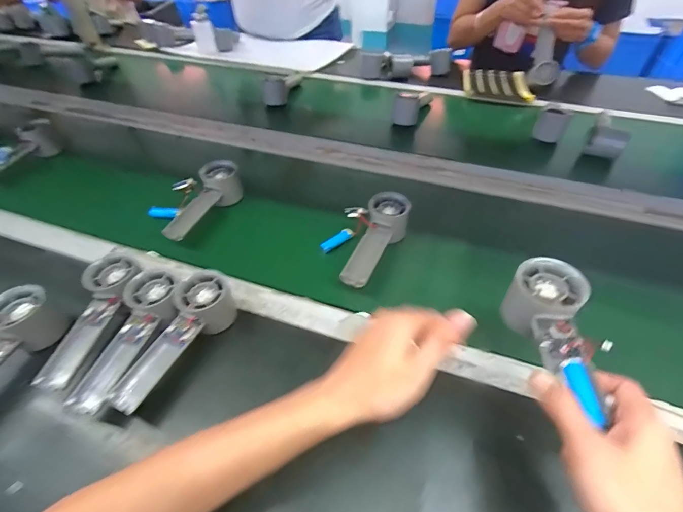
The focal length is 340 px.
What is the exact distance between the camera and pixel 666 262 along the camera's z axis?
524 millimetres

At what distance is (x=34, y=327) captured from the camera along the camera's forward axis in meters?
0.369

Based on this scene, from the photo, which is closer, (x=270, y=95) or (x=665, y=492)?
(x=665, y=492)

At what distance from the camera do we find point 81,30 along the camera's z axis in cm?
102.5

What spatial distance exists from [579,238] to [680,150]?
0.970 metres

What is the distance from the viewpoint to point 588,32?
82.2cm

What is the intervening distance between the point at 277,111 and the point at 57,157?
46.6 centimetres

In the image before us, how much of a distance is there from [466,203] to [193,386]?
1.728ft

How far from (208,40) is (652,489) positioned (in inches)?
50.61

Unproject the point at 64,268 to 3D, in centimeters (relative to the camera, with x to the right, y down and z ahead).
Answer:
(-37.8, 1.8, 47.0)

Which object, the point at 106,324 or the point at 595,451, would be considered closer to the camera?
the point at 595,451

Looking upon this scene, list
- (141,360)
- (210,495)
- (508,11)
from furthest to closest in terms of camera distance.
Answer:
(508,11)
(141,360)
(210,495)

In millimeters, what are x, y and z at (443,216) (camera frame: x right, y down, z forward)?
(191, -74, 648)

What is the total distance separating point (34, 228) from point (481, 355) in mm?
685

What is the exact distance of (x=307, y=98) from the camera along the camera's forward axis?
0.873 m

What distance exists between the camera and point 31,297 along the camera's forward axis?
38.7cm

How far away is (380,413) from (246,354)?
19.9 cm

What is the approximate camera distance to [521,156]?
1.010 metres

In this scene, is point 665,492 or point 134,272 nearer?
point 665,492

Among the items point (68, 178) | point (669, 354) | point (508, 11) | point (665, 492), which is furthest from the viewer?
point (508, 11)

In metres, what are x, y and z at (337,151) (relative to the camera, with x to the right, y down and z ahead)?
(-0.007, -0.201, 0.663)

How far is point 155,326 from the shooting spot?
38.2 cm

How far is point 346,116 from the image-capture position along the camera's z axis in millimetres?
981
